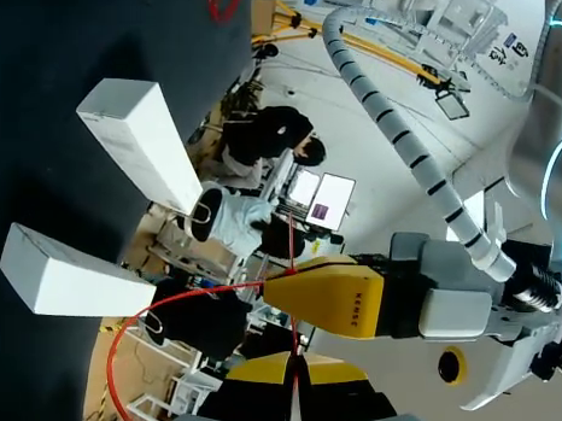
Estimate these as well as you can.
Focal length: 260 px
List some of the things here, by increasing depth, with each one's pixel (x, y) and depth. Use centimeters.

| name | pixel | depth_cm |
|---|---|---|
| white rectangular box | [132, 120] | 20.4 |
| computer monitor | [327, 210] | 255.7 |
| computer monitor | [304, 185] | 266.3 |

